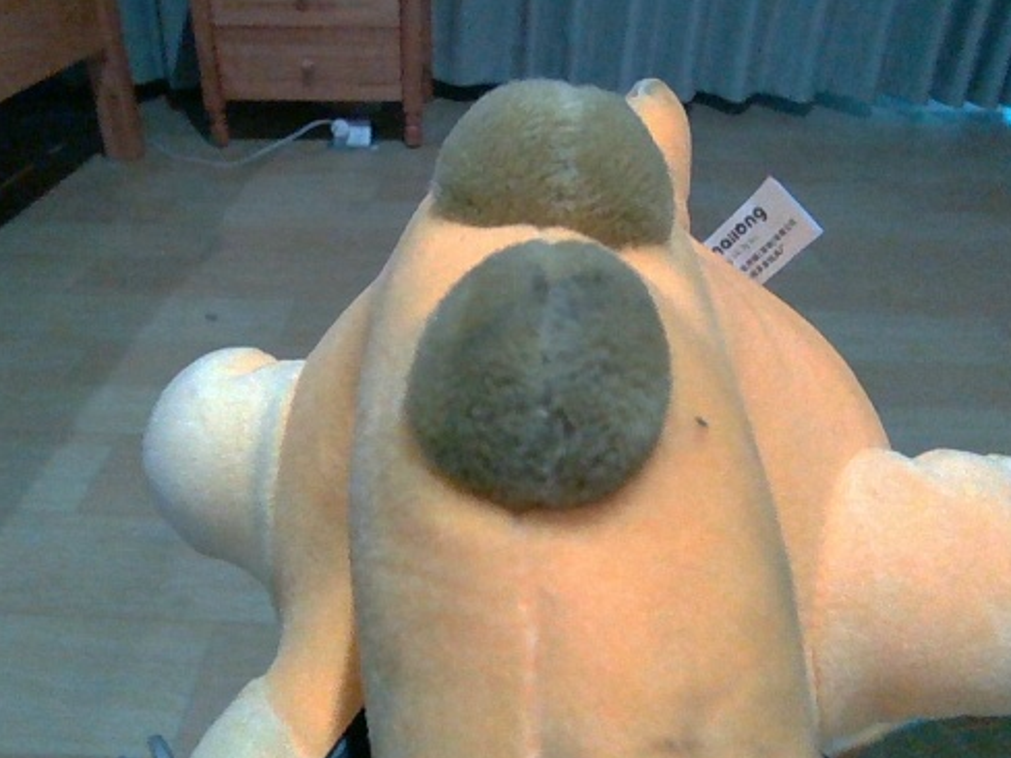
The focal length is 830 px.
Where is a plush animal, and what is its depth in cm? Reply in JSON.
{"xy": [572, 508], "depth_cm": 6.8}
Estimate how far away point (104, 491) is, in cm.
87.0
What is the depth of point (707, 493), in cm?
7.2
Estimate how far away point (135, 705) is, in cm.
66.4
